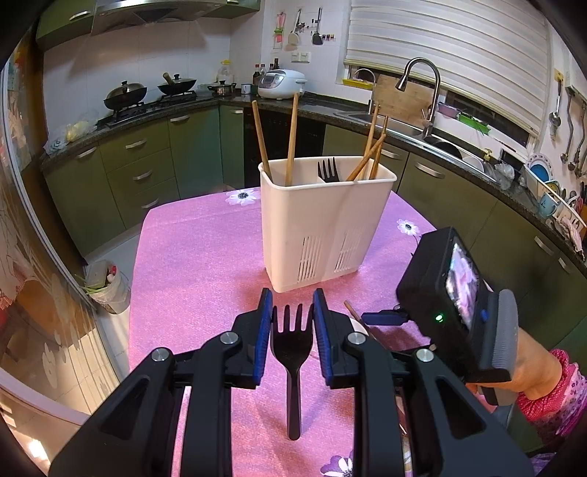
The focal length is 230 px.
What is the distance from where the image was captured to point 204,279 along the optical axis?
0.298m

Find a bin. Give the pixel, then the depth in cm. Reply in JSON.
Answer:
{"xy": [109, 289], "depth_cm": 82.6}

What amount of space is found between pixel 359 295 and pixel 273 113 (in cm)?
113.4

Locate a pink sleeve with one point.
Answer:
(560, 400)

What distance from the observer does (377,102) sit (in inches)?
45.41

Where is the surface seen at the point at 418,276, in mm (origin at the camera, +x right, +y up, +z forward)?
(74, -21, 117)

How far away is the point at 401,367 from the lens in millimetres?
67

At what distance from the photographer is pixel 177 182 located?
4.736 feet

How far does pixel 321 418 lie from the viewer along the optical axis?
175 millimetres

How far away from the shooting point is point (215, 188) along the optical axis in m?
1.769

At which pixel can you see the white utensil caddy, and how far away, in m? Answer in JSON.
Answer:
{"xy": [326, 228], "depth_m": 0.235}

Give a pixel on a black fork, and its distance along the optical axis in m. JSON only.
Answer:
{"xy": [292, 341], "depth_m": 0.110}

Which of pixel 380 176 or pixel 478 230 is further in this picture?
pixel 478 230

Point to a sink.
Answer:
[403,127]

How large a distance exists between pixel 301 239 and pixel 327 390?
0.546 ft

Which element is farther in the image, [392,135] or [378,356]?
[392,135]

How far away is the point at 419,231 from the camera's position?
423 millimetres

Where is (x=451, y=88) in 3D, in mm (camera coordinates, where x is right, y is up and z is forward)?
(966, 918, 877)

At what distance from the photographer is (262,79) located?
3.913ft

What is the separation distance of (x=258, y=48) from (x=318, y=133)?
125.7 centimetres

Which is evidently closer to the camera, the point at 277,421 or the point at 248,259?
the point at 277,421

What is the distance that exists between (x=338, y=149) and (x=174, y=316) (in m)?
0.961
